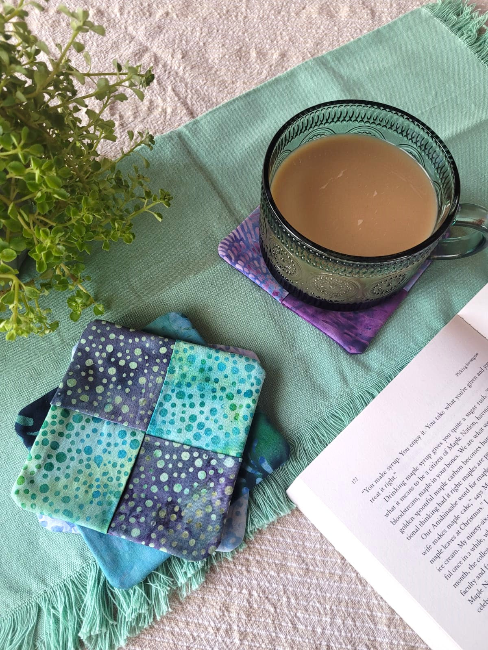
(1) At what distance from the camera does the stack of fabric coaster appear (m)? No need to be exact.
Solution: approx. 0.44 metres
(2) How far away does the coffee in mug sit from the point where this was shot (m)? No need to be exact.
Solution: approx. 0.46 metres
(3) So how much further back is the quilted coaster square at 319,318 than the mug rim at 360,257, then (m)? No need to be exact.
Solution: approx. 0.07 metres
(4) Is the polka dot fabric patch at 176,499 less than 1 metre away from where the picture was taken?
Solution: yes
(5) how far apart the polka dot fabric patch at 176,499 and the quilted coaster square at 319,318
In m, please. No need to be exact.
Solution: approx. 0.13 metres
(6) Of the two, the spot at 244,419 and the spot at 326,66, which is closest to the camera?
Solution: the spot at 244,419
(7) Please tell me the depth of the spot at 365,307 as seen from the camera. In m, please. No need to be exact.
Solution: approx. 0.48 metres
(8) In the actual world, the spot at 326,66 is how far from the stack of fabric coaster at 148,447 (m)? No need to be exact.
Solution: approx. 0.28 metres
